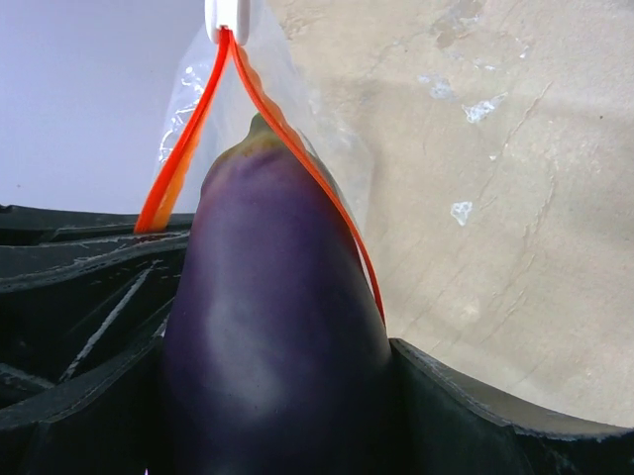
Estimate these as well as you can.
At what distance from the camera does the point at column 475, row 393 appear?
Close to 93 millimeters.

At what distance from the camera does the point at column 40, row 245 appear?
Close to 124 millimeters.

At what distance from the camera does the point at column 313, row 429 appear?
Close to 105 millimeters.

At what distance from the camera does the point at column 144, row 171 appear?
Close to 524 millimeters.

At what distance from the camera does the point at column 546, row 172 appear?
Close to 274 millimeters.

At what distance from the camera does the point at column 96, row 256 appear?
Close to 131 millimeters.

